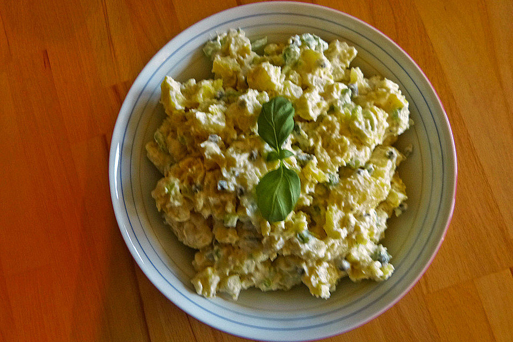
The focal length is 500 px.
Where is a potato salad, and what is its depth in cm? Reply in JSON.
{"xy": [319, 158], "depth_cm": 33.3}
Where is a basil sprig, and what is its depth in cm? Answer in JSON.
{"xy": [281, 177], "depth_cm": 30.5}
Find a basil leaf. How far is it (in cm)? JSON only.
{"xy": [278, 193], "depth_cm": 30.3}
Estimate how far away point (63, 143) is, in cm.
39.7
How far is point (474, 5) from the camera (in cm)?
40.2
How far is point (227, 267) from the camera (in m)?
0.340
